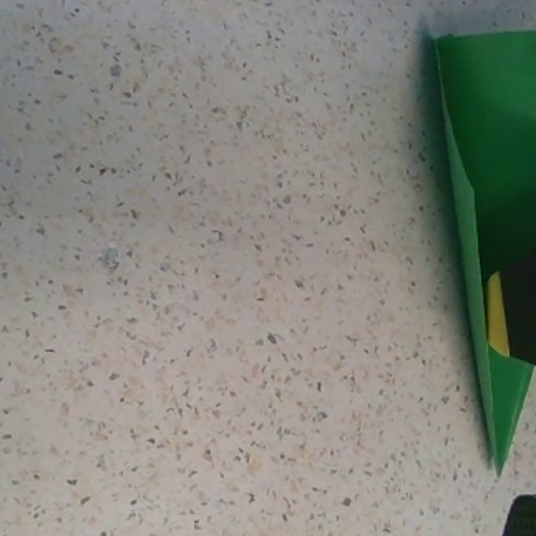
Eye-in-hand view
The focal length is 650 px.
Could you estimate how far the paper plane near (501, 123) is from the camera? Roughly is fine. 12 inches
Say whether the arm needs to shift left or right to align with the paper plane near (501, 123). right
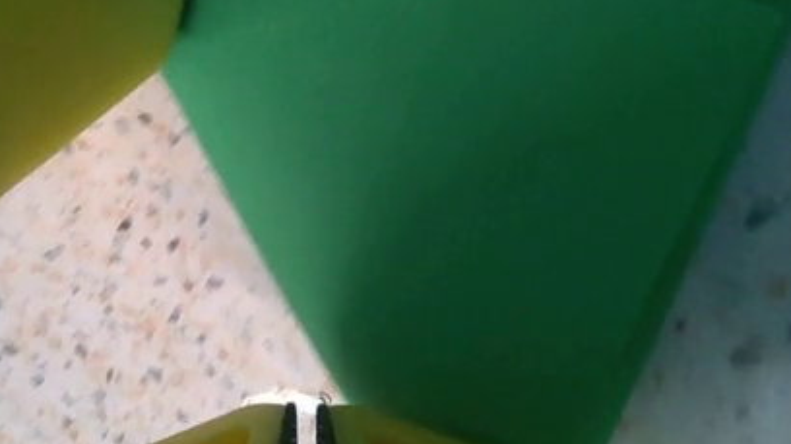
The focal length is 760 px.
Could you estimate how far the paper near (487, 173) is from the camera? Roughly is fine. 3 inches
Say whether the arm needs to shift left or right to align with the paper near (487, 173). right
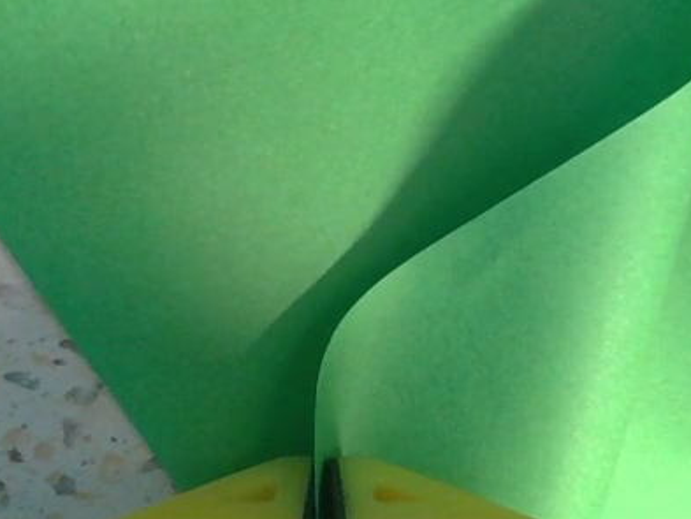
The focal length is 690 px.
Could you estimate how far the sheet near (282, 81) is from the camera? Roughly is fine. 3 inches
